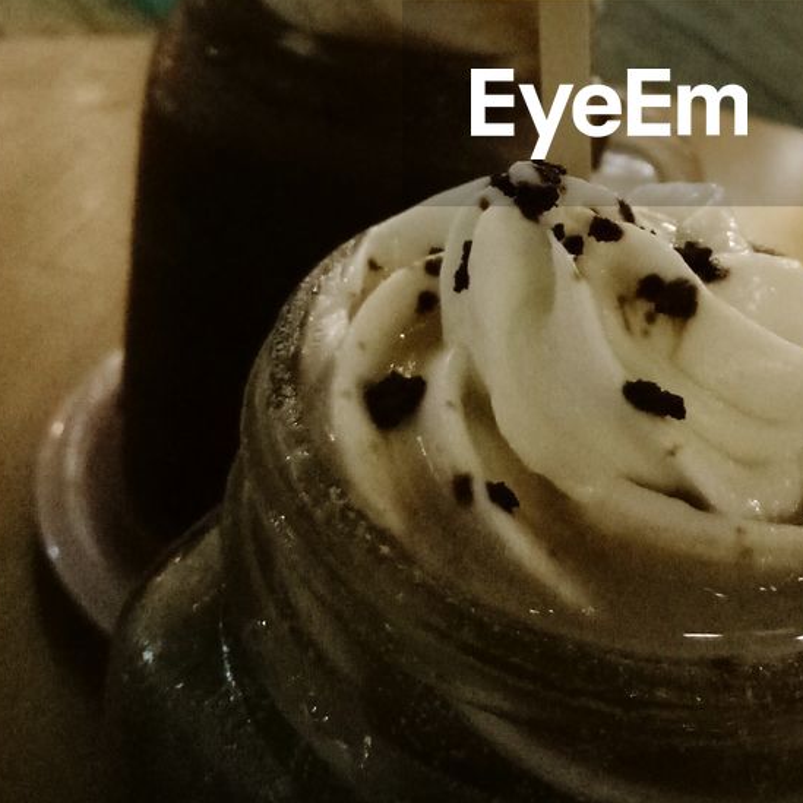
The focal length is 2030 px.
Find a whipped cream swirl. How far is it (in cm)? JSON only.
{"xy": [619, 404], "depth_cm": 21.5}
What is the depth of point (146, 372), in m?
0.322
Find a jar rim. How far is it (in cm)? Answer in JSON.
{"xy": [538, 641], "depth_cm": 19.3}
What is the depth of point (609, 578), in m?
0.202
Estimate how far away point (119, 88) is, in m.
0.426
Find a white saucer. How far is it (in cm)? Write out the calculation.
Pixel: (89, 500)
Opposite edges: (82, 381), (100, 628)
Span in the image = sqrt((100 - 82)^2 + (628 - 381)^2) = 248 px
Physical span ≈ 3.9 cm
Distance = focal length * physical span / span in the image = 2030 * 3.9 / 248 = 31.9 cm
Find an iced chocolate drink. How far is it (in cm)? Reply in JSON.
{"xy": [312, 75], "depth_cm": 29.6}
